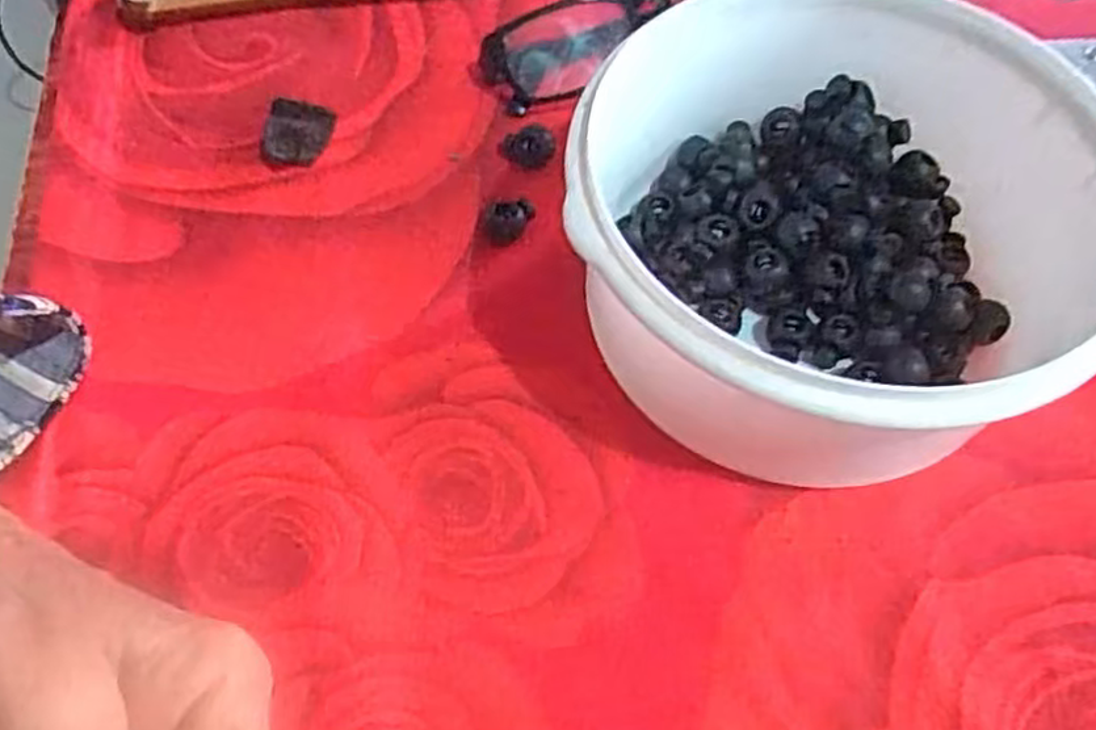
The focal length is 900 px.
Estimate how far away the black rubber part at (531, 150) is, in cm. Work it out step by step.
Edge pixels: (499, 147), (556, 147)
Real size ≈ 2.2 cm
Size in the image = 556 − 499 = 57 px
Depth = focal length × real size ÷ size in the image = 900 × 2.2 ÷ 57 = 34.7 cm
